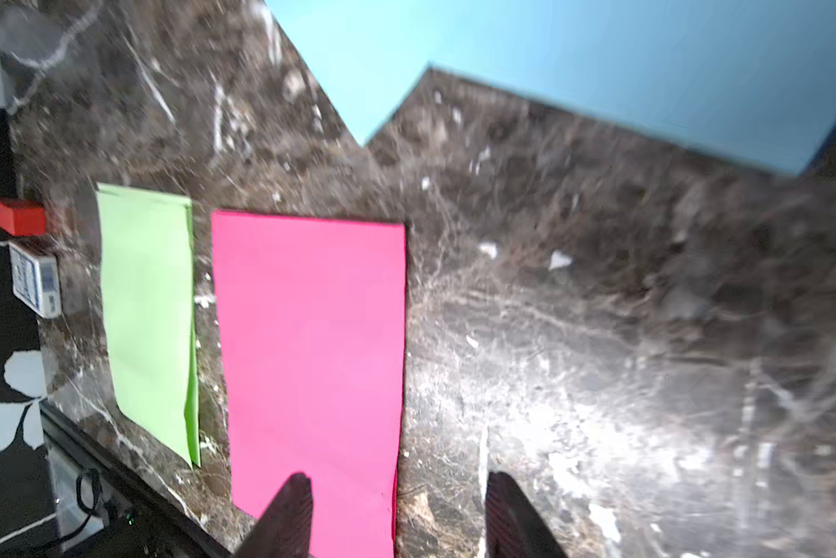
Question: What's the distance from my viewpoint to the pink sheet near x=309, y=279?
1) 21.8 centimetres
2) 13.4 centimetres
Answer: 1) 21.8 centimetres

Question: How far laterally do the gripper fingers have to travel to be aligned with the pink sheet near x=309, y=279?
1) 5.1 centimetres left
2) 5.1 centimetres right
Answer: 1) 5.1 centimetres left

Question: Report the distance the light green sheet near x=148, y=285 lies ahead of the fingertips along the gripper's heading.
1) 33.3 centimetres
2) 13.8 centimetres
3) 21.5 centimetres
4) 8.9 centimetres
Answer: 3) 21.5 centimetres

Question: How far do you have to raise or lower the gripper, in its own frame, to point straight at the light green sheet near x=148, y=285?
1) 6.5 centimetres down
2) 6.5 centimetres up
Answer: 1) 6.5 centimetres down

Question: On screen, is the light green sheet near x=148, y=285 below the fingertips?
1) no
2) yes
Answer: 1) no

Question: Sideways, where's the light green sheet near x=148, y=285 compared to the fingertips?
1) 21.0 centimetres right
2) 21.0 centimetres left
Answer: 2) 21.0 centimetres left

